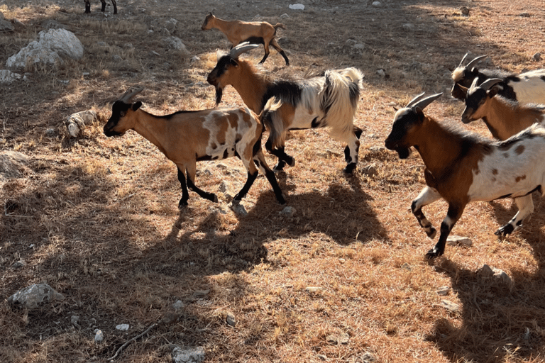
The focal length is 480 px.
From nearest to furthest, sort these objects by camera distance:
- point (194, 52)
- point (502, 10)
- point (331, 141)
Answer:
point (331, 141) < point (194, 52) < point (502, 10)

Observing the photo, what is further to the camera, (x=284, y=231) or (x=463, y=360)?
(x=284, y=231)

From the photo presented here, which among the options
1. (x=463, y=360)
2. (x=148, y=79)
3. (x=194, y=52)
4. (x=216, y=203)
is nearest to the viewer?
(x=463, y=360)

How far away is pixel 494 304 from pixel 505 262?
81 centimetres

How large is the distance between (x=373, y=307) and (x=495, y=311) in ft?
3.70

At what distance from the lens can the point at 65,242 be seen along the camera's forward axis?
5191mm

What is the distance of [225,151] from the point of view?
6.06m

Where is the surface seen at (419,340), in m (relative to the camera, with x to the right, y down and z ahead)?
(1.25, 1.36, 4.07)

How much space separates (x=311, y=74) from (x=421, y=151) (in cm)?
330

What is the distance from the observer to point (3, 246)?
200 inches

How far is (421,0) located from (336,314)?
18.8 meters

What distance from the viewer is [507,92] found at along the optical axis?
7.52 meters

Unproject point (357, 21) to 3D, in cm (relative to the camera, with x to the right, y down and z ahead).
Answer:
(291, -549, 1639)

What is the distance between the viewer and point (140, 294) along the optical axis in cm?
435

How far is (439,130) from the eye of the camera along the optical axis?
200 inches

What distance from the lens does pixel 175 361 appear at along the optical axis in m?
3.67

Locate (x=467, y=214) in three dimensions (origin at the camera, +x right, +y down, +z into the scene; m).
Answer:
(2.55, 0.43, 6.26)

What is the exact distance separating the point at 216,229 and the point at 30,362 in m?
2.53

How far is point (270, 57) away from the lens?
43.5ft

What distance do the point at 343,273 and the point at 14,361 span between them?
3.00 meters

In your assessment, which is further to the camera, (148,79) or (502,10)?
(502,10)

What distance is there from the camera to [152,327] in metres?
4.00

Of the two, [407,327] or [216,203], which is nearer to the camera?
[407,327]
